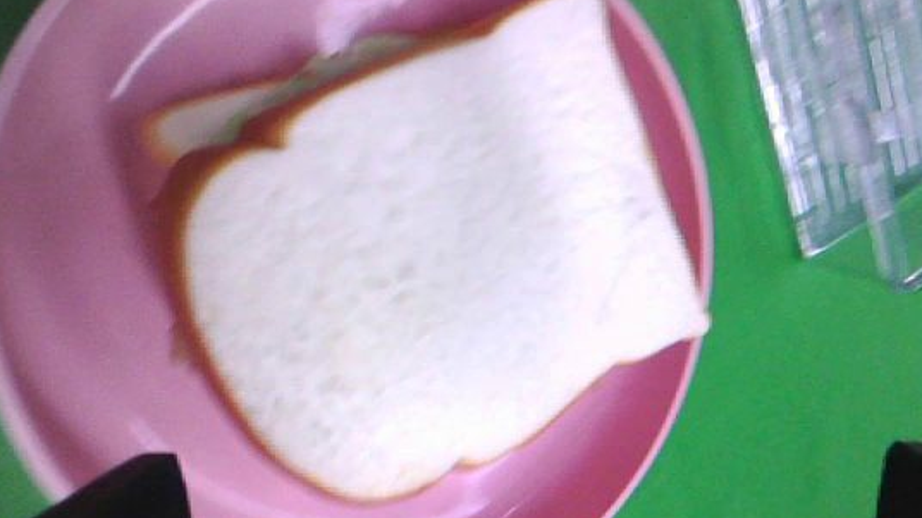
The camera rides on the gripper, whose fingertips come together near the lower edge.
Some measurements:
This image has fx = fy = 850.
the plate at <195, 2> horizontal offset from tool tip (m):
0.08 to the left
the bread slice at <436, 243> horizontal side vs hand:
left
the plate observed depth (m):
0.20
